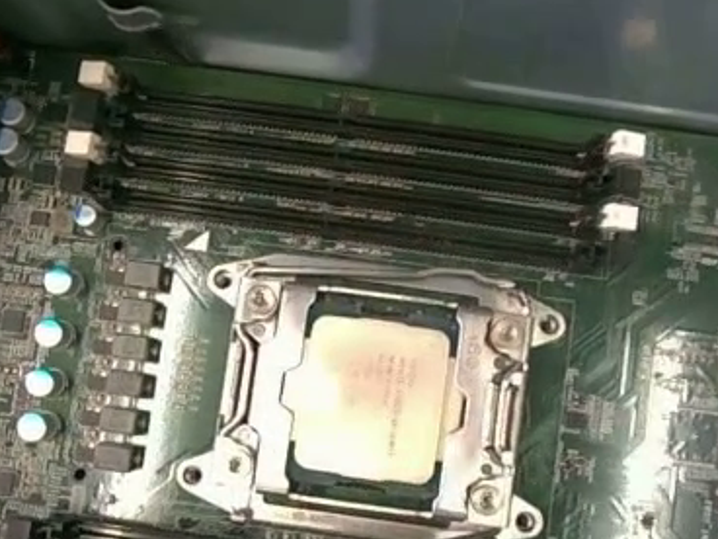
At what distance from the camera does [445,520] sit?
0.21 meters

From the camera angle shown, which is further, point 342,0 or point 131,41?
point 131,41

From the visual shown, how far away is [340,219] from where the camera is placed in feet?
0.74

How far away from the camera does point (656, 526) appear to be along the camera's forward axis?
21.3 cm

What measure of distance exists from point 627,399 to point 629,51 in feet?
0.31

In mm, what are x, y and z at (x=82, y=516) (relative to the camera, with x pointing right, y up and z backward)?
(-79, -70, -214)

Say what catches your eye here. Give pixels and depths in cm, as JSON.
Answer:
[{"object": "motherboard", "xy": [678, 430], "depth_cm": 21.8}, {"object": "cpu", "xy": [369, 393], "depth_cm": 21.3}, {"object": "metal-framed socket", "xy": [512, 430], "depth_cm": 21.3}]

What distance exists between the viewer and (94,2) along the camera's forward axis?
0.707ft

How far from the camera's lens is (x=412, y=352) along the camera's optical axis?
21.5 centimetres

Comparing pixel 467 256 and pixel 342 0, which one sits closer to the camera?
pixel 342 0

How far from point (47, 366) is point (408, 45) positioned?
0.449 feet

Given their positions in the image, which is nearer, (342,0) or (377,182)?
(342,0)

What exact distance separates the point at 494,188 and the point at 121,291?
0.11 meters

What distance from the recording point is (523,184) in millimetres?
229

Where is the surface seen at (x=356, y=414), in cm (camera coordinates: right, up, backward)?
(-0.1, -4.0, -21.2)

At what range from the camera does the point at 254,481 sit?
0.21 metres

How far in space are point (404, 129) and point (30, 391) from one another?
13.1cm

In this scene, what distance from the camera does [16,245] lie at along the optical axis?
0.23m
